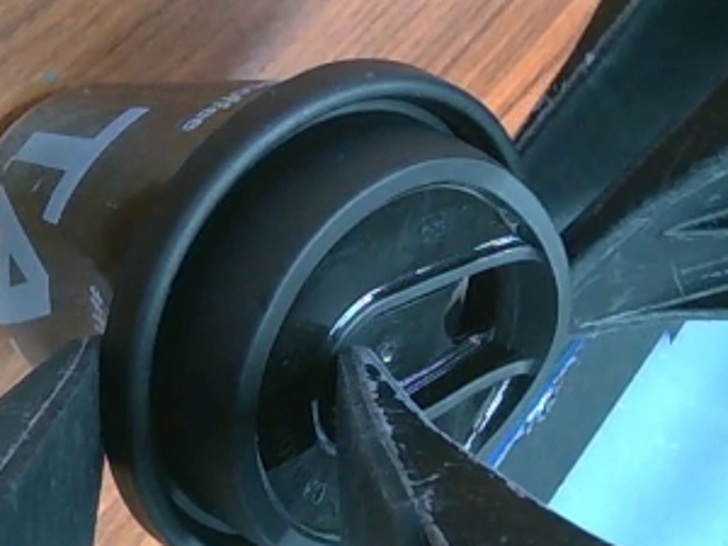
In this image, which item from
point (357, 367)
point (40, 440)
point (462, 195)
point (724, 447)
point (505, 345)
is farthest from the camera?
point (724, 447)

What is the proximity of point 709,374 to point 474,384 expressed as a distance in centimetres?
38.7

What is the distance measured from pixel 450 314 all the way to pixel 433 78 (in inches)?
1.57

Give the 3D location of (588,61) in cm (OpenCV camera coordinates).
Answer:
(4.1, -3.9, 17.5)

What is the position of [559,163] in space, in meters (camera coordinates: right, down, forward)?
(0.038, -0.022, 0.189)

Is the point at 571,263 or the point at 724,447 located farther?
the point at 724,447

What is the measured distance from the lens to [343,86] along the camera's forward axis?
0.470 feet

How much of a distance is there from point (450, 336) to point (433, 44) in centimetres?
16.1

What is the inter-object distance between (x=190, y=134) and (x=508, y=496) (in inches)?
3.32

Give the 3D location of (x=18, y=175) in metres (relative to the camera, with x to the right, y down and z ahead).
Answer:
(-0.068, -0.019, 0.180)

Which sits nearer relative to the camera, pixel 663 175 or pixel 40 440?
pixel 40 440

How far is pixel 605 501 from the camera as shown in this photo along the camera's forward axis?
46.3 cm

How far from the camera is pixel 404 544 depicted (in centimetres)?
8.0

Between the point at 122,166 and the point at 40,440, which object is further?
the point at 122,166

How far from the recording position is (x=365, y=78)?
0.476 ft

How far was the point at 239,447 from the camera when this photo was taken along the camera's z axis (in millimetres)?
131

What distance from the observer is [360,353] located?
138 mm

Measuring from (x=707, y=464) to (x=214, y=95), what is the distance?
456 millimetres

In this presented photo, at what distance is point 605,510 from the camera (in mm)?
465

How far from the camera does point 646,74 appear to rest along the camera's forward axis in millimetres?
176

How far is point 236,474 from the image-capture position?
0.133 m

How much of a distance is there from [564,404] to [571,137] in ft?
0.797

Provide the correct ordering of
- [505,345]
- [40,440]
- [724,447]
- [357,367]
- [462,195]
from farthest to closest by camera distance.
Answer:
[724,447] > [505,345] > [462,195] > [357,367] > [40,440]
